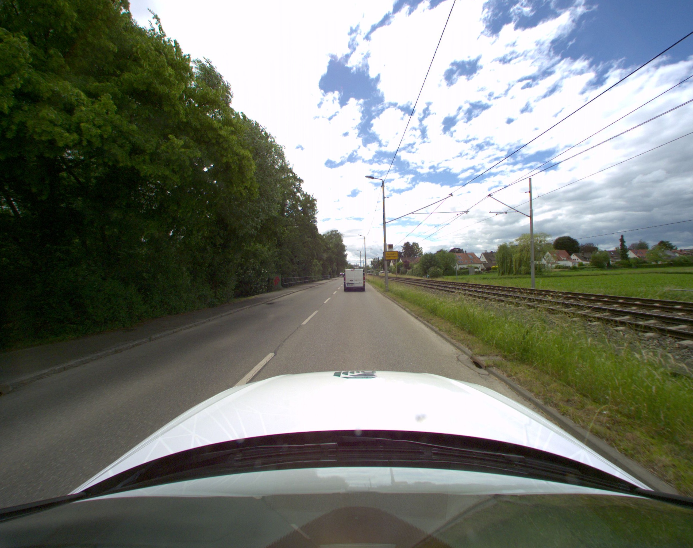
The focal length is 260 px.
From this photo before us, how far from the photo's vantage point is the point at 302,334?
663cm

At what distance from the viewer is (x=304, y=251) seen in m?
35.8

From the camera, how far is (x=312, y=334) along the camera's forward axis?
6782 millimetres

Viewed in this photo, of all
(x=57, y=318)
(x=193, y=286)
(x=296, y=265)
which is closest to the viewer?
(x=57, y=318)

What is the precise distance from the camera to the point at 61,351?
224 inches

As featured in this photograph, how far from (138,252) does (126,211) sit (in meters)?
3.12

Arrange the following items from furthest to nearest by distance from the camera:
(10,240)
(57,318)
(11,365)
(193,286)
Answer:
(193,286) > (10,240) > (57,318) > (11,365)

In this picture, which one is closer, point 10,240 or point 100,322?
point 100,322

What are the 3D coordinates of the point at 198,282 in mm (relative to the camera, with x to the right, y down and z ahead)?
(-7912, 530, 13455)

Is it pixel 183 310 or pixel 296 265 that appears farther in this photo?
pixel 296 265

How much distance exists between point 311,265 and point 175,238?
37.3 meters

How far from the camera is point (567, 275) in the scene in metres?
70.3

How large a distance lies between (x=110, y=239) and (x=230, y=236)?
5234 mm

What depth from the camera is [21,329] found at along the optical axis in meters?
8.00

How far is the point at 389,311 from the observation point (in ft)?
33.5

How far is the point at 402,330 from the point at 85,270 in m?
10.2

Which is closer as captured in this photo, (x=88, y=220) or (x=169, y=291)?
(x=88, y=220)

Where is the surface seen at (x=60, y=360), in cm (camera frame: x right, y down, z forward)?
(-573, 170, 509)

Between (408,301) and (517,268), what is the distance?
79352 millimetres

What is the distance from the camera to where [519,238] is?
77.4 m

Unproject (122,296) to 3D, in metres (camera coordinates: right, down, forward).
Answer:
(-7.56, 0.79, 8.58)

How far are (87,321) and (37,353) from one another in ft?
7.49

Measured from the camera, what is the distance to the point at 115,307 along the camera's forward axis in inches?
328
